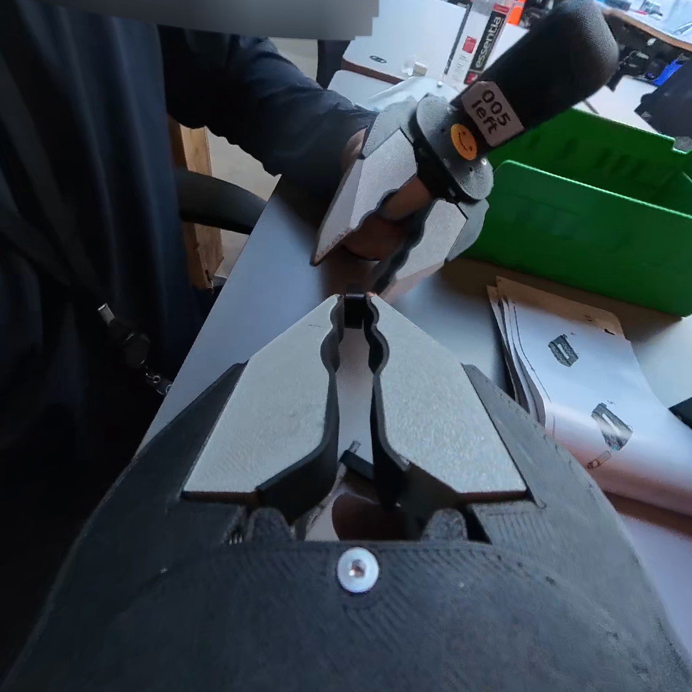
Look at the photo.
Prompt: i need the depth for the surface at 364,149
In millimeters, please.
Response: 181 mm

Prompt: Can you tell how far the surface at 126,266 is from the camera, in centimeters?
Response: 26.5 cm

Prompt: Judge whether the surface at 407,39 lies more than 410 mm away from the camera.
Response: yes

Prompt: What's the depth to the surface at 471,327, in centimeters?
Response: 29.5 cm

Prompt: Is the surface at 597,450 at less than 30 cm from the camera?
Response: yes

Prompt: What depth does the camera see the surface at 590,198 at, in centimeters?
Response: 26.9 cm

